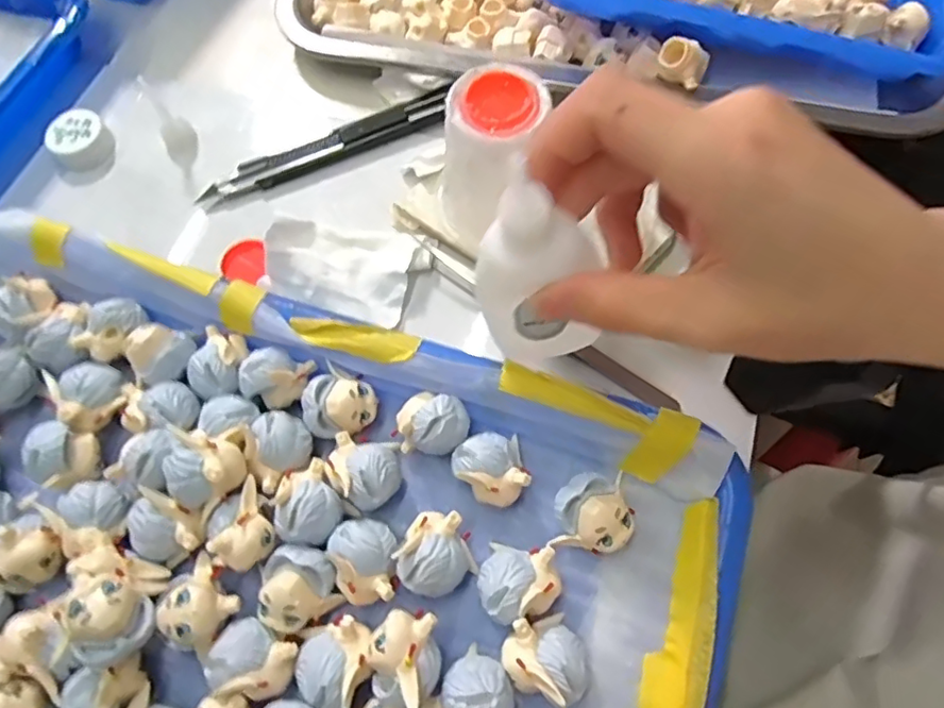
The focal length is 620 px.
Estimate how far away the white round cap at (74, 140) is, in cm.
32.1
